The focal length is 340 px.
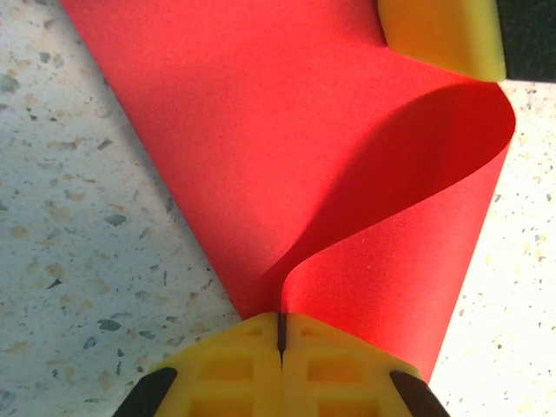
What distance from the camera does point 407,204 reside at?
10.4 centimetres

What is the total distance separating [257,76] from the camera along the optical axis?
0.083m

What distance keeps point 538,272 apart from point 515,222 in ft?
0.085

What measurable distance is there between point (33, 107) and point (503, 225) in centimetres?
14.7

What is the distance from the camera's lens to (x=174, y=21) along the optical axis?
0.075 m

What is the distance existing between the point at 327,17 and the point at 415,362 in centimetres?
10.7

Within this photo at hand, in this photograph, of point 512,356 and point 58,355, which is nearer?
point 58,355

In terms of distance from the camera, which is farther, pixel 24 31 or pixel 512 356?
pixel 512 356

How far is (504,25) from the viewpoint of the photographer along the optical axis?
61mm

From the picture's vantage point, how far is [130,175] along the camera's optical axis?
0.080 metres

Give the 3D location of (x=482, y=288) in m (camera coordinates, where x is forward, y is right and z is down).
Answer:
(0.123, 0.075, 0.030)

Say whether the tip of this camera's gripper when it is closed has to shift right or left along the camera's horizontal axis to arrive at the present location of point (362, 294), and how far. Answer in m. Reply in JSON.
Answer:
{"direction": "right", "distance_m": 0.023}

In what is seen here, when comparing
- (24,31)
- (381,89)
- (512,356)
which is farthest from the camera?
(512,356)

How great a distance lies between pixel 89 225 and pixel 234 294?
0.039 metres

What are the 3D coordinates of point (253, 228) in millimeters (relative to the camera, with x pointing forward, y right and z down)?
(88, -6, 5)

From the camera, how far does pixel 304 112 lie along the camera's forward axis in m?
0.089

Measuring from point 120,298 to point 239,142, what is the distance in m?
0.049

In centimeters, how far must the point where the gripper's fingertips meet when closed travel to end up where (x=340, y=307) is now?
1.8

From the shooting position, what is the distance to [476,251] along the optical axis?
0.393ft

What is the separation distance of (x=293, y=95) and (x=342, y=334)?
0.195ft

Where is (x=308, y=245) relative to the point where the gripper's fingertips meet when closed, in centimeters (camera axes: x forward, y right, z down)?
(0.1, 0.7, -2.4)

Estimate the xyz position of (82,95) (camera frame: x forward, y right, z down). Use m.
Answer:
(0.075, -0.043, -0.025)

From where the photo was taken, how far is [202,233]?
8.5 cm

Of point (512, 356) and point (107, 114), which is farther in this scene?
point (512, 356)

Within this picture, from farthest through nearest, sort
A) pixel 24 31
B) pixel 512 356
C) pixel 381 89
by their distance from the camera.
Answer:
pixel 512 356 > pixel 381 89 > pixel 24 31

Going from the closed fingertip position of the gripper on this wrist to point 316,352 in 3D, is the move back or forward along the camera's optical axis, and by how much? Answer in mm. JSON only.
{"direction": "back", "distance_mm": 23}

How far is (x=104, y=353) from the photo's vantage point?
84 mm
